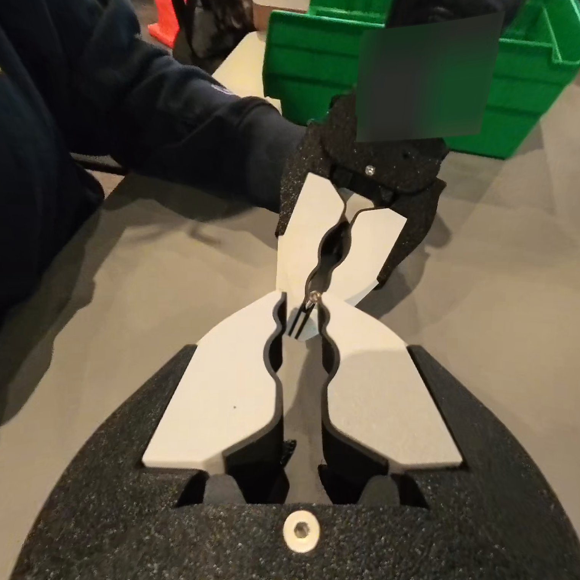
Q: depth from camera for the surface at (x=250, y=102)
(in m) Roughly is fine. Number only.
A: 0.28
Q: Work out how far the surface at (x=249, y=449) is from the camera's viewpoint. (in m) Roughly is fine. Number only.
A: 0.06
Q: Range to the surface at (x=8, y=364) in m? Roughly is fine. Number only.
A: 0.22
